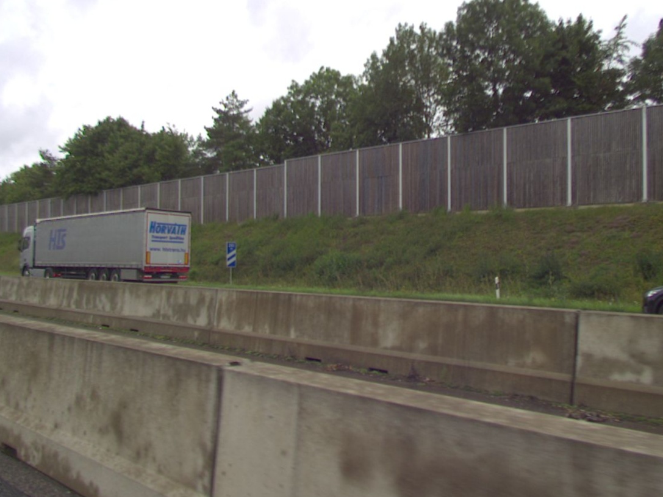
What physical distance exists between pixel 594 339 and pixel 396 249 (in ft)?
99.4

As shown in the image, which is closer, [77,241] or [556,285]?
[556,285]

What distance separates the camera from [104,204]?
72453 millimetres

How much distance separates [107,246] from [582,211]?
2508cm

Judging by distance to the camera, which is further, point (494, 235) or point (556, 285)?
point (494, 235)

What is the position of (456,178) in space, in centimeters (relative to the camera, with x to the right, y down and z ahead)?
(802, -434, 3863)

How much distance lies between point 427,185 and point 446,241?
667 centimetres

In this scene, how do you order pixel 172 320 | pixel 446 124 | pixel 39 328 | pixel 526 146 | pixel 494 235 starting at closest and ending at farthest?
pixel 172 320 < pixel 39 328 < pixel 494 235 < pixel 526 146 < pixel 446 124

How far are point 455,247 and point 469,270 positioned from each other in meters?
3.19

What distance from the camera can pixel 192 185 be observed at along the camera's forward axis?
59.9 metres

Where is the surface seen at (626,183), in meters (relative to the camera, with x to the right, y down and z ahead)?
(15.47, -3.29, 31.20)

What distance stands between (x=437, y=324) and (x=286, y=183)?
4378 centimetres

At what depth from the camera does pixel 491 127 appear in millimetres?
37103

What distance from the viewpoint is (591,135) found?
32523mm

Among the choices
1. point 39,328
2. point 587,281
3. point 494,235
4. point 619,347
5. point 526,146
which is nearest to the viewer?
point 619,347

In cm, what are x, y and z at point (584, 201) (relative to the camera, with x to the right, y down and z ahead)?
(1390, -250, 3278)

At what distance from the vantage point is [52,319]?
1409cm

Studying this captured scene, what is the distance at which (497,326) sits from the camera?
6.34 m

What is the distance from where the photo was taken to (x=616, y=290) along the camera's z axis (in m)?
24.3

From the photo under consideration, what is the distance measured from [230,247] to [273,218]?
5.48 metres

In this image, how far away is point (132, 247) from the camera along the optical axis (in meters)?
30.8

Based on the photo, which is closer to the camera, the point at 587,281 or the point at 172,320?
the point at 172,320

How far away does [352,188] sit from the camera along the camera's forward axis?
44961mm
